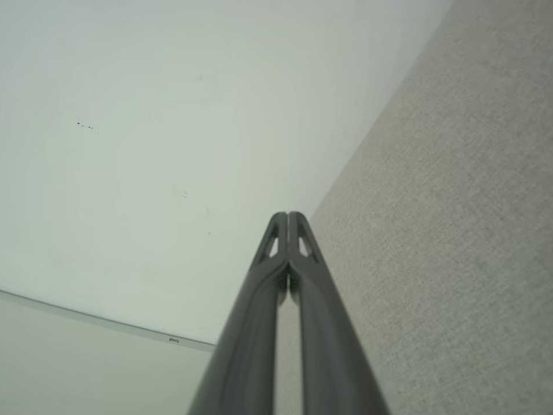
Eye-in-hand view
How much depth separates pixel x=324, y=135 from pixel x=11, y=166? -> 104 mm.
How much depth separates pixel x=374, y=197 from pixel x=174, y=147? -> 353 mm.
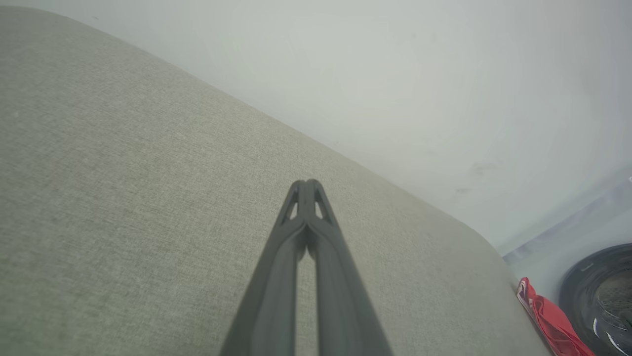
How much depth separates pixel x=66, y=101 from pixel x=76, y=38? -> 87 mm.
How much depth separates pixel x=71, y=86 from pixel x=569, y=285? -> 660 mm.
